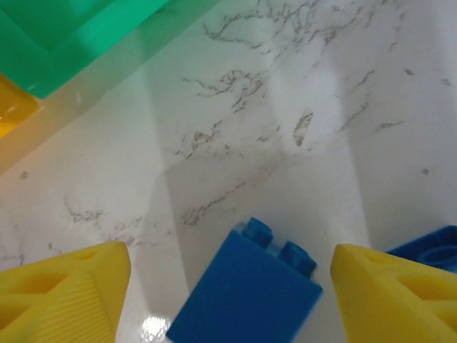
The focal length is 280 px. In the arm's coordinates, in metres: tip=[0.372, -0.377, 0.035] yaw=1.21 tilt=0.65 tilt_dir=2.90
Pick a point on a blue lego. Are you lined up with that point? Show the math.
Blue lego: at (246, 293)
Spot straight below the gripper: (230, 257)
Offset right in the picture ≈ 0.006 m
Offset up in the picture ≈ -0.007 m
Picture right, in the arm's axes = (cos(yaw), sin(yaw)) = (cos(1.21), sin(1.21)) = (0.353, 0.936)
Picture up, in the arm's axes = (-sin(yaw), cos(yaw)) = (-0.936, 0.353)
Move = offset right × picture right + offset up × picture up = 0.006 × (0.353, 0.936) + (-0.007) × (-0.936, 0.353) = (0.009, 0.003) m
Goal = tip + move = (0.372, -0.377) + (0.009, 0.003) = (0.381, -0.374) m
Distance to move = √(0.009² + 0.003²) = 0.009 m
Lined up (within 0.02 m)? 0.009 < 0.02, so yes
